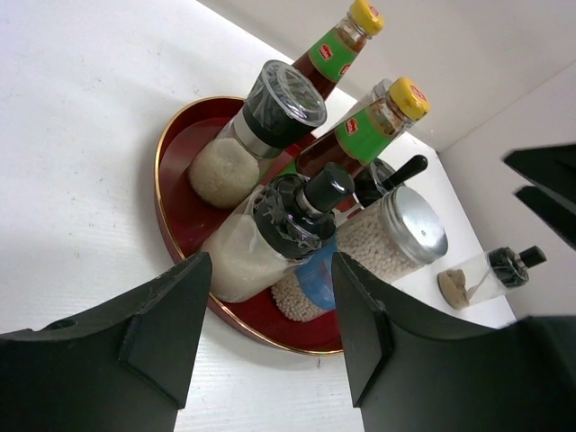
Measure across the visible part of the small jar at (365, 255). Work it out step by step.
Actual size ≈ 15.5 cm
Edge pixels: (281, 310), (434, 212)
Apparent size = √((434 - 281)² + (310 - 212)²) = 182 px
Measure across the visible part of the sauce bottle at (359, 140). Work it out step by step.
Actual size ≈ 3.7 cm
Edge pixels: (345, 121), (374, 159)
Apparent size = √((374 - 345)² + (159 - 121)²) = 48 px
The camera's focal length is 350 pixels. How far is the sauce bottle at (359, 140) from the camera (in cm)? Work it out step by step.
Distance from the camera = focal length · actual size / apparent size = 350 · 3.7 / 48 = 27.0 cm
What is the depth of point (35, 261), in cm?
22.4
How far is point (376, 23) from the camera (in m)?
0.296
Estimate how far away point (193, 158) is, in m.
0.349
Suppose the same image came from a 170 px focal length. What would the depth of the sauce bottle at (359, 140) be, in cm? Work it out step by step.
Distance from the camera = focal length · actual size / apparent size = 170 · 3.7 / 48 = 13.1 cm
